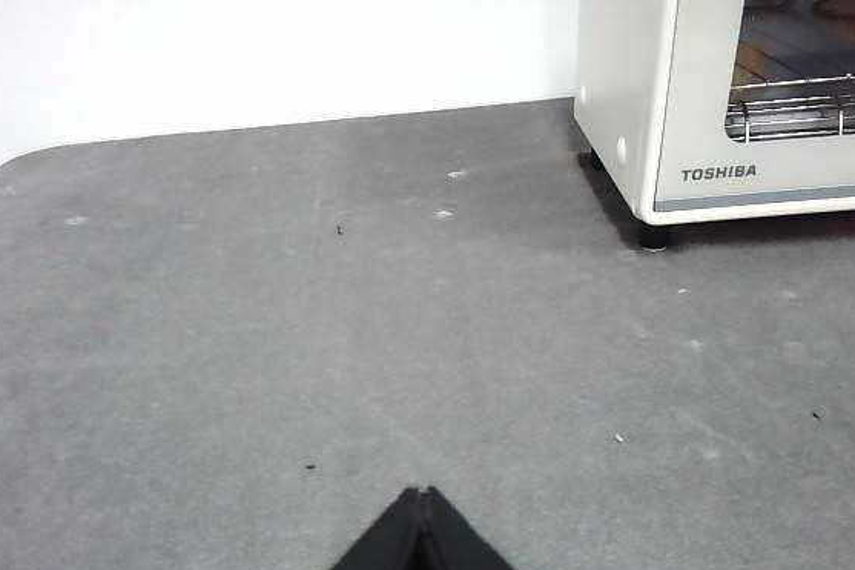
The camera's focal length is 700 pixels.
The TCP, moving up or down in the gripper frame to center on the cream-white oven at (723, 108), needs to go 7.1 centimeters up.
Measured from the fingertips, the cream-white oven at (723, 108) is 33.6 centimeters away.
